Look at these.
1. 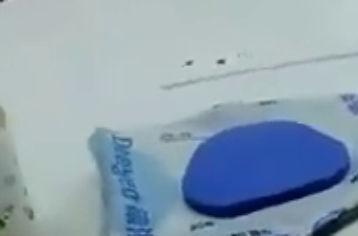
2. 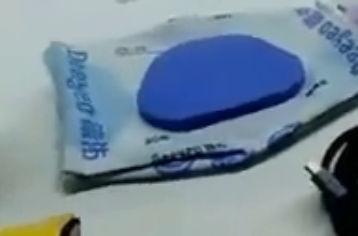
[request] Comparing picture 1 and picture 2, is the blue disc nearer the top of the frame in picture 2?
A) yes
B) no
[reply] A) yes
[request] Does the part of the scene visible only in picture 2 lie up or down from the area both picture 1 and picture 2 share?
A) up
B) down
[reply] B) down
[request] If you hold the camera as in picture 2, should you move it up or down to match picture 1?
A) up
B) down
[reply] A) up
